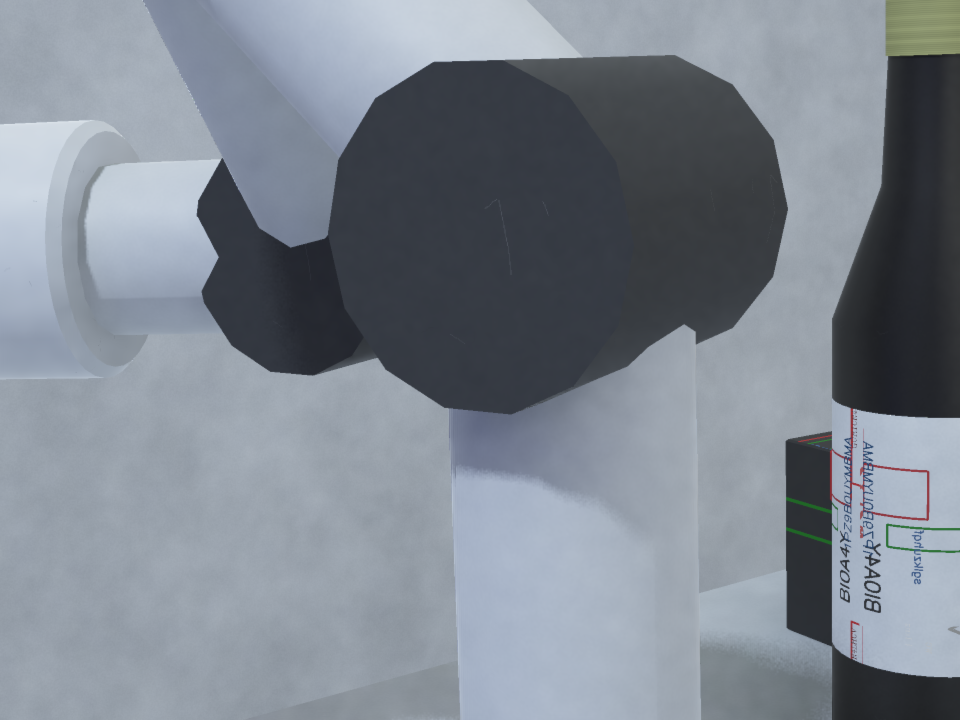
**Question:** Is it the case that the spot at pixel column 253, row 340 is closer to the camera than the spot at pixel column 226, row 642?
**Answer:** yes

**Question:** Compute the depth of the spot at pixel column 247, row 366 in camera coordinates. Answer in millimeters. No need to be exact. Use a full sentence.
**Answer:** Measured from the camera, the spot at pixel column 247, row 366 is 893mm away.

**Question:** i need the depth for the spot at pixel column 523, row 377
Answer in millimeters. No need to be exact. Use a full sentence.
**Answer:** From the viewpoint of this photo, the spot at pixel column 523, row 377 is 284mm away.

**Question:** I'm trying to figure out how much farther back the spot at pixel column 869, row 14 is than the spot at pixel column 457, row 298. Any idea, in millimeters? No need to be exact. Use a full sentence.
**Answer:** The spot at pixel column 869, row 14 is more remote from the camera than the spot at pixel column 457, row 298 by 847mm.

